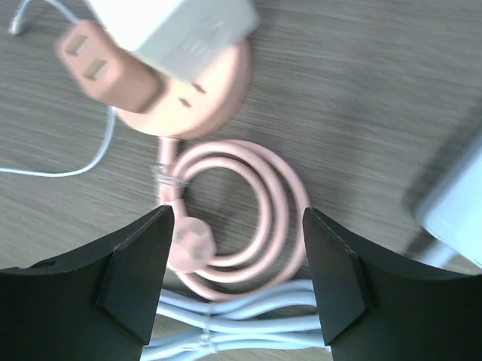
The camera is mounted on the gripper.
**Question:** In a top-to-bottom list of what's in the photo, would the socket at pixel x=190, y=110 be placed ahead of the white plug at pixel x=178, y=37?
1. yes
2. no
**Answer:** 2

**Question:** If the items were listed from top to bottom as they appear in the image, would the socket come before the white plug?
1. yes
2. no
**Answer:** 2

